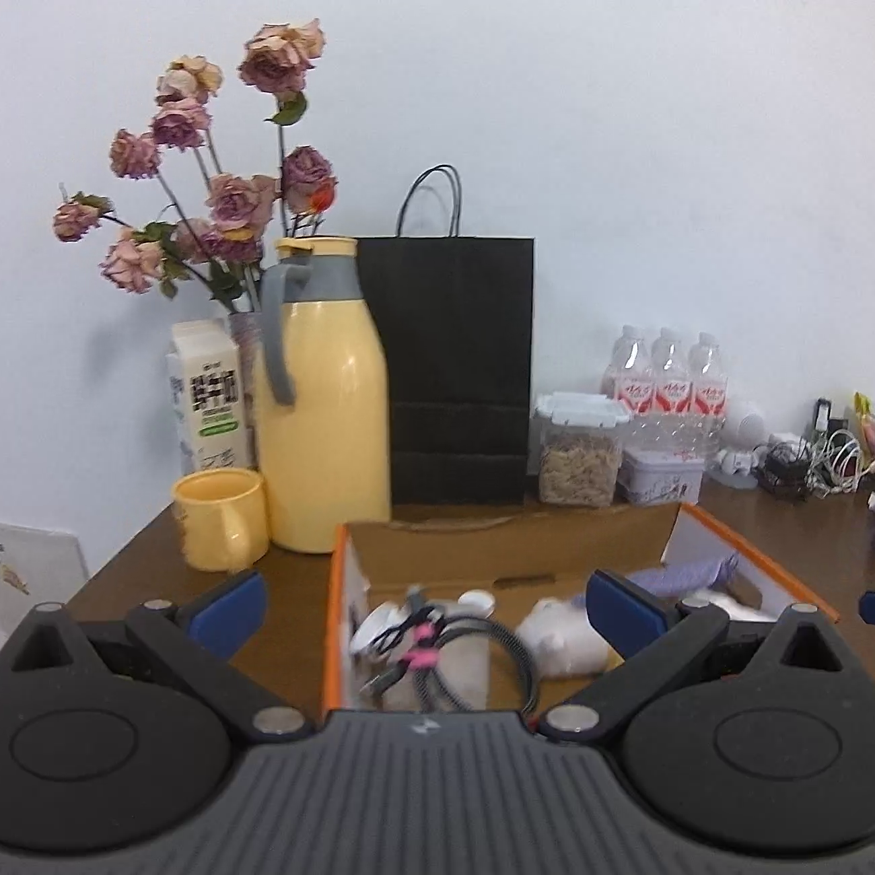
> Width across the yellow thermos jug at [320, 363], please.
13.3 cm
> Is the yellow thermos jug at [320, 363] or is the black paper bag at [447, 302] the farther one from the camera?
the black paper bag
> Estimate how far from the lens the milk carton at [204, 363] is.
53.0 cm
